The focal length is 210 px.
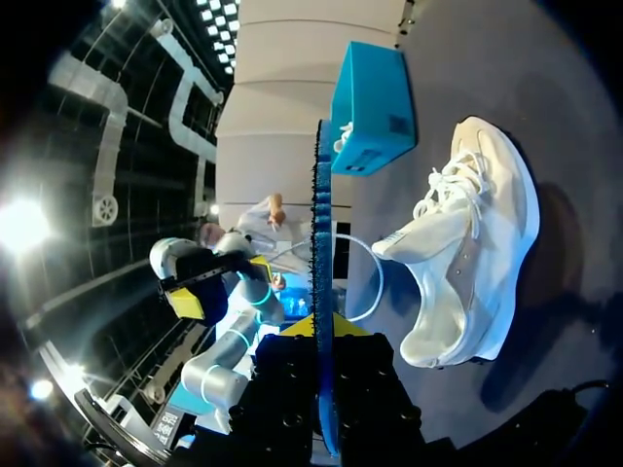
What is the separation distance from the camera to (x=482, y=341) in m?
0.14

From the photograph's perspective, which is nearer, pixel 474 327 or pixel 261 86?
pixel 474 327

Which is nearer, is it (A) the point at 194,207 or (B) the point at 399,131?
(B) the point at 399,131

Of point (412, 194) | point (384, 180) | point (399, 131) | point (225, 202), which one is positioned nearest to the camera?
point (399, 131)

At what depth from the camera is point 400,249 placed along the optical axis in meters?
0.14

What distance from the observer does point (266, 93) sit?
1.67m

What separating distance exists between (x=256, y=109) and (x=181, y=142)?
4463 millimetres

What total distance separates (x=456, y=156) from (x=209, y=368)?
64.9 cm

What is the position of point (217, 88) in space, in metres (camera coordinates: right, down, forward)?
(-3.456, -4.858, 4.555)

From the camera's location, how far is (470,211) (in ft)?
0.45

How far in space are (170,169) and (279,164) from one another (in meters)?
4.57

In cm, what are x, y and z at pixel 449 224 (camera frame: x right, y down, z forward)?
(9.9, -1.2, 14.3)

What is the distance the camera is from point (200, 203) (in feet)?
18.40

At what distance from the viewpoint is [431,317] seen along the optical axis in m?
0.20

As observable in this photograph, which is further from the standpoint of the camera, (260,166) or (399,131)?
(260,166)

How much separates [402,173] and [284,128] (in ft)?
5.21

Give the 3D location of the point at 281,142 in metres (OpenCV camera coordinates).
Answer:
(-0.398, -0.888, 1.703)

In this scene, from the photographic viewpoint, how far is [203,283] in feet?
0.79

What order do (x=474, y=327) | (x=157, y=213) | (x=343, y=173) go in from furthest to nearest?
(x=157, y=213) > (x=343, y=173) > (x=474, y=327)

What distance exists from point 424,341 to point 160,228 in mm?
5995

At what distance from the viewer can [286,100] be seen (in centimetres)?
169.1

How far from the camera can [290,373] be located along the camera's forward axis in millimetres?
65

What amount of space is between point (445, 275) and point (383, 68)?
0.48 m
